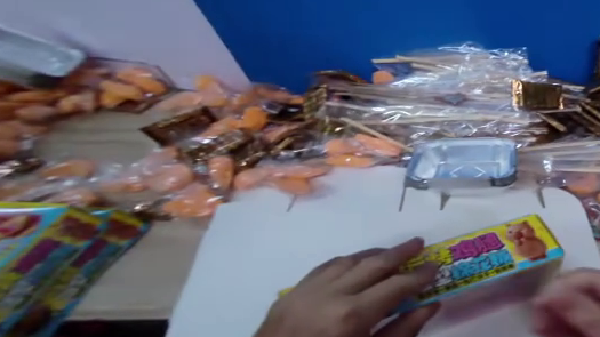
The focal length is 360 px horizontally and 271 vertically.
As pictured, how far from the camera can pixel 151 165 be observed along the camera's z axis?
64.1cm

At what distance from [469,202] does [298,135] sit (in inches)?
11.71

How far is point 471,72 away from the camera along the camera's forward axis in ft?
1.640

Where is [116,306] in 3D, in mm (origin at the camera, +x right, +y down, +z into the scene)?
(-173, 196, 555)

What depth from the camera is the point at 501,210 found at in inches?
15.83

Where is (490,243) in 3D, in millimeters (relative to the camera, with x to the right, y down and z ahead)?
(130, 78, 249)

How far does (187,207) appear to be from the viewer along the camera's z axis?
0.574 metres

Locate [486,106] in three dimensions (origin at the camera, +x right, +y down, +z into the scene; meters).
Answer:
(0.235, -0.114, 0.456)

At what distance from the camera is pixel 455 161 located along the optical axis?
1.484 feet

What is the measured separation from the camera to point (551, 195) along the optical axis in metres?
0.386

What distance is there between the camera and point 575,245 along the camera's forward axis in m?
0.331

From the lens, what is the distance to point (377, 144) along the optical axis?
20.68 inches

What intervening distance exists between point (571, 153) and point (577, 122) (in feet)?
0.387

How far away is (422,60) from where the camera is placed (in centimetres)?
56.7

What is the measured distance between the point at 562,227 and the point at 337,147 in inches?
13.41
